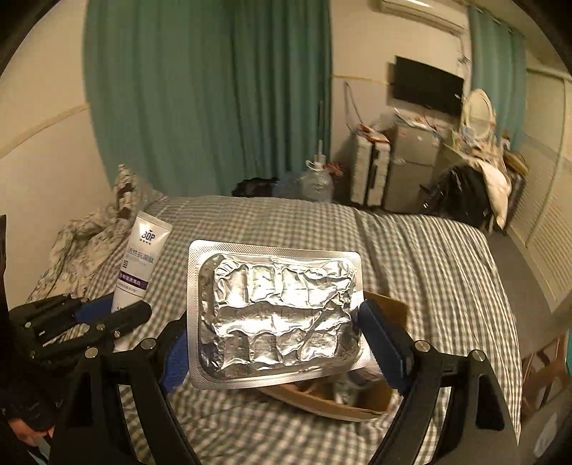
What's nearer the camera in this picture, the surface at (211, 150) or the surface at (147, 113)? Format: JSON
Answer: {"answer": "surface at (147, 113)"}
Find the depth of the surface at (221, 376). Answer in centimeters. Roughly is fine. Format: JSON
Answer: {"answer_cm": 8}
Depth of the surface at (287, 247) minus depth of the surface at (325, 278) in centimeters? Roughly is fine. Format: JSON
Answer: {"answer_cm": 43}
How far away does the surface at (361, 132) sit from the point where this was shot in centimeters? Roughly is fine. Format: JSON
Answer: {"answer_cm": 164}
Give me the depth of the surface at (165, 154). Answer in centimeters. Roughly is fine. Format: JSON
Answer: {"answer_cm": 108}
